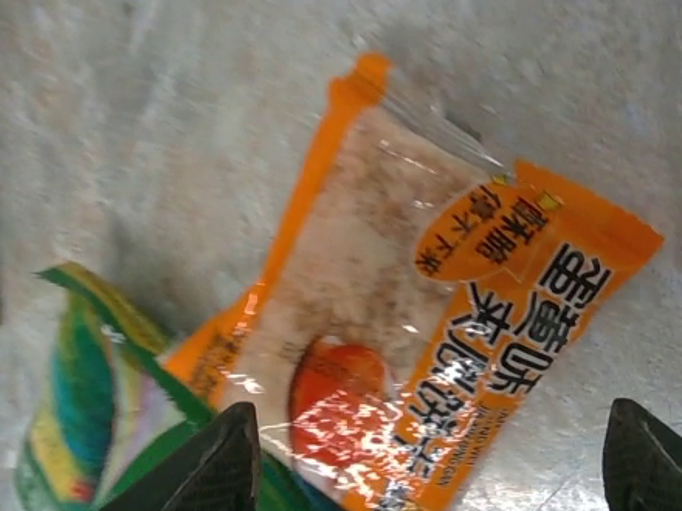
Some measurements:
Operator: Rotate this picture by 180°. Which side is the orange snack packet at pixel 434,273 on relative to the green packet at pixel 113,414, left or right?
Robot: Left.
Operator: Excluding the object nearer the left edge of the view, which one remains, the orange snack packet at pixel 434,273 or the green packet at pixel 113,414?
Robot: The orange snack packet.
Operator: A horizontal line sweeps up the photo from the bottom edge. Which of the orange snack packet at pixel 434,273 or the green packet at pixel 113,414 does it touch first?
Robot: The green packet.
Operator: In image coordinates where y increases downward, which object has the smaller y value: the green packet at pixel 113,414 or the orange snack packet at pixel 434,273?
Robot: The orange snack packet.
